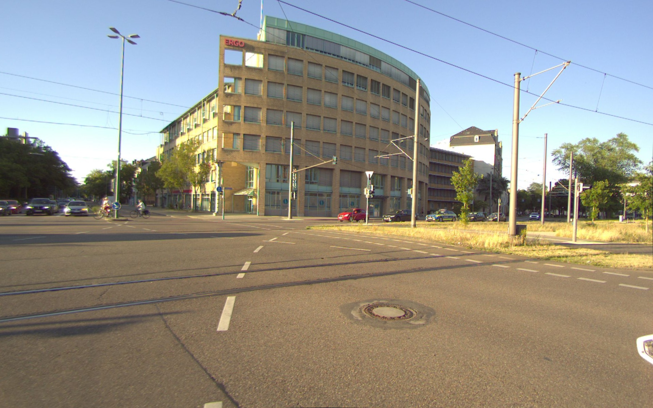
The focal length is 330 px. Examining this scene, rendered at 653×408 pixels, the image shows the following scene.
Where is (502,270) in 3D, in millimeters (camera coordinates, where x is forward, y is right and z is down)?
(8064, 4174, 1485)

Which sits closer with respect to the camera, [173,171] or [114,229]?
[114,229]

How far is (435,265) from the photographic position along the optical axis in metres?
8.53

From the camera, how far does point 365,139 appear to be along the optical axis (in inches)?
2051

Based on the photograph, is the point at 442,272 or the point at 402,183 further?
the point at 402,183

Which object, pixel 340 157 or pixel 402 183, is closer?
pixel 340 157

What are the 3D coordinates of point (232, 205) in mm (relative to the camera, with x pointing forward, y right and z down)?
(54228, -15712, -72)

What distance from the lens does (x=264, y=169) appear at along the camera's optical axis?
45.2 metres

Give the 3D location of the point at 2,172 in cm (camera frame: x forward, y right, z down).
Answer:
(6581, -6415, -632)

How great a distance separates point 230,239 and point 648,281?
11882 mm

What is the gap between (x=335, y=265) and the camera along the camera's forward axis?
8070 mm

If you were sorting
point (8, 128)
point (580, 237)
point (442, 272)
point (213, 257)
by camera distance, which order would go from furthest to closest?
point (8, 128)
point (580, 237)
point (213, 257)
point (442, 272)

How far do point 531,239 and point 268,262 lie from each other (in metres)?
12.4

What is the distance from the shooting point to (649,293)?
19.9 ft

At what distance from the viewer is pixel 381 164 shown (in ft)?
179

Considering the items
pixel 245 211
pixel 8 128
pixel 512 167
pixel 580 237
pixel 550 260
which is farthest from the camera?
pixel 245 211

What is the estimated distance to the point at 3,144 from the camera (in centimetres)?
6344

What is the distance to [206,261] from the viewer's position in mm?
7917

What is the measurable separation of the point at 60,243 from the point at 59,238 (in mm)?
1949

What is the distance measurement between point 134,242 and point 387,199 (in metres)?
47.8

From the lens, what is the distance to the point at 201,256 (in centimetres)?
846

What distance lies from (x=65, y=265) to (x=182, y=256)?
232 centimetres

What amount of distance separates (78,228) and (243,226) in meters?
8.03
